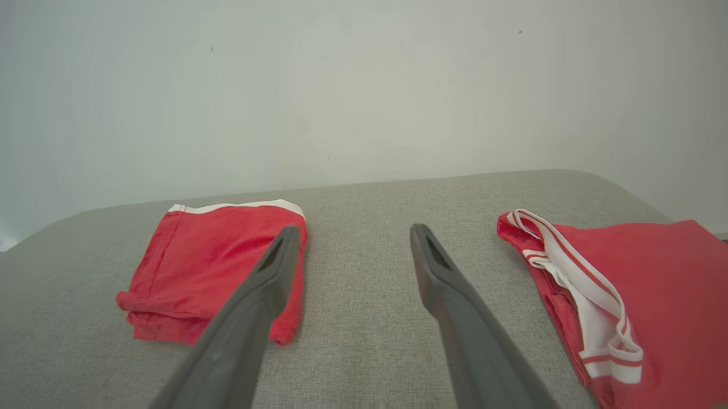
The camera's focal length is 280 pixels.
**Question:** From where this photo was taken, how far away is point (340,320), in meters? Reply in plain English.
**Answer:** That's 0.245 m.

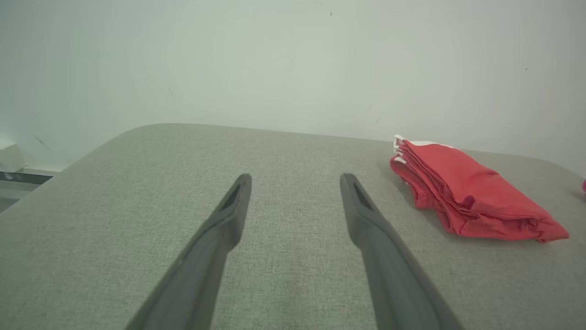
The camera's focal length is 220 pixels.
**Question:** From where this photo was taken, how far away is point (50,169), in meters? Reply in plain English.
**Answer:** That's 0.724 m.

